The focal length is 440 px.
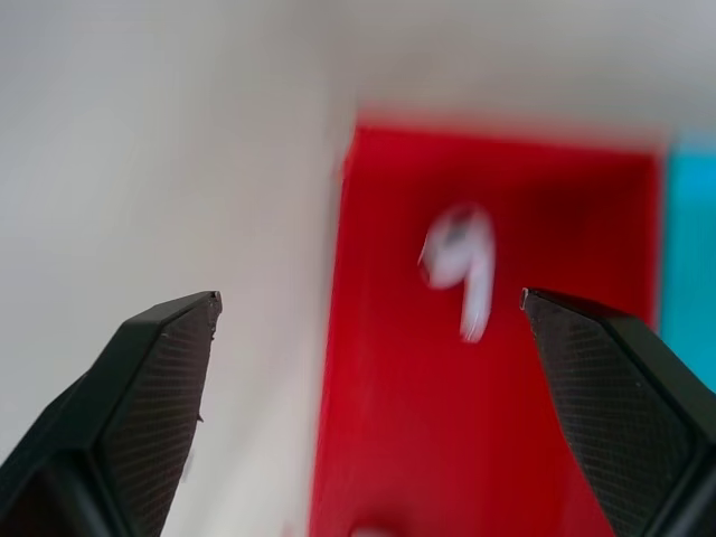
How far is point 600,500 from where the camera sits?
7.0 cm

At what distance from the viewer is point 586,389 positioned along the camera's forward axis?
0.076 meters

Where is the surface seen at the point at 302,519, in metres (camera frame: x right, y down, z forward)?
(-0.017, 0.086, 0.149)

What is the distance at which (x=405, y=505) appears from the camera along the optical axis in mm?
147

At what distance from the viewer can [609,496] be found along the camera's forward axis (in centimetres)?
6.9

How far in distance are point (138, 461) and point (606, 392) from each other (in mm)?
72

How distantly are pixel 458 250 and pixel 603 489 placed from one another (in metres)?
0.085

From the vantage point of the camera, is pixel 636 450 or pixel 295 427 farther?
pixel 295 427

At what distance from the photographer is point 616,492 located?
2.65 inches

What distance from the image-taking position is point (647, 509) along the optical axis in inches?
2.40

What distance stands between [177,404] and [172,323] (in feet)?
0.045

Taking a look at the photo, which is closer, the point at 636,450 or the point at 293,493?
the point at 636,450

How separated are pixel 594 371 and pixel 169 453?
7.2 cm

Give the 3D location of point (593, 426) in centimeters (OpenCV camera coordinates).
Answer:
(4.1, 2.7, 7.4)

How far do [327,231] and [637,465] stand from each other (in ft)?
0.376

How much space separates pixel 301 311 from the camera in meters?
0.153

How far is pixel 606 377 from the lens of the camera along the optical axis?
7.1cm

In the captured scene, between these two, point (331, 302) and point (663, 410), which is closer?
point (663, 410)

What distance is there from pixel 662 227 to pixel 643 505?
0.368ft

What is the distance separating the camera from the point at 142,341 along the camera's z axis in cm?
6.9

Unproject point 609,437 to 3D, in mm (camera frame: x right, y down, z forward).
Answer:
(41, 27, 70)
